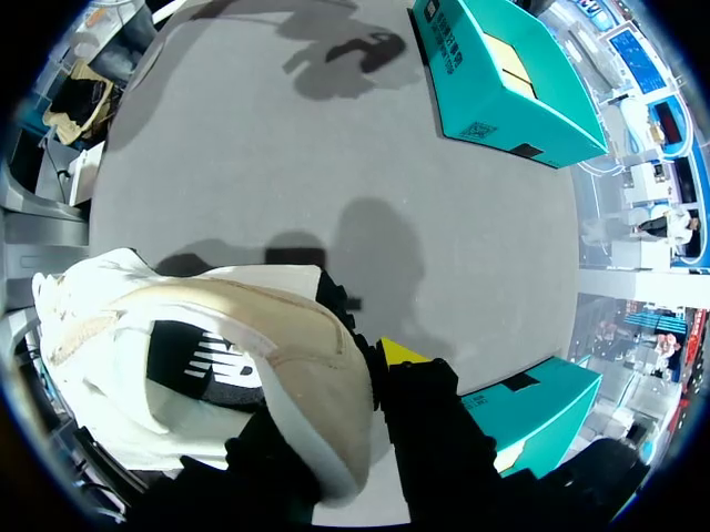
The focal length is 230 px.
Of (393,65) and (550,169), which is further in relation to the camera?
(550,169)

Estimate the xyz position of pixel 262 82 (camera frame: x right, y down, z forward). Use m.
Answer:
(-0.142, -0.252, 0.253)

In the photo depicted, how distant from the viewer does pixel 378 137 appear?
11.00 inches

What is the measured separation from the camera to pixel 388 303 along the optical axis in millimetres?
282

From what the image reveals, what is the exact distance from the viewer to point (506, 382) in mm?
303

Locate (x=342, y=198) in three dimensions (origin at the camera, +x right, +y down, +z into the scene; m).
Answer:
(-0.021, -0.067, 0.273)

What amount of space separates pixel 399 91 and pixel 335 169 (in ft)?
0.538

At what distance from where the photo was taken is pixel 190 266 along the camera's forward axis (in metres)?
0.244

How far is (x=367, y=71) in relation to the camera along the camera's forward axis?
276mm

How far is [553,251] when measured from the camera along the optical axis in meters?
0.330

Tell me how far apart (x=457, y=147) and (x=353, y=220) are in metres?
0.190

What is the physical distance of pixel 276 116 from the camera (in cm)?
25.8

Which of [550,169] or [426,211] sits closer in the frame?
[426,211]

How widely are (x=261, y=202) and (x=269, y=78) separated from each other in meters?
0.198

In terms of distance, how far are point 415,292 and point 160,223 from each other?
0.358 meters

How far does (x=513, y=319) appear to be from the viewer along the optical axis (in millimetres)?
314

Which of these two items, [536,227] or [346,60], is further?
[536,227]

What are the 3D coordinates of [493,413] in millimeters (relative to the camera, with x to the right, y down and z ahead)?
(187, 224, 236)

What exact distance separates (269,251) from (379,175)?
0.531 feet

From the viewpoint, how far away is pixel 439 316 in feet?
0.962

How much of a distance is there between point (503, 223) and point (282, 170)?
0.319 m
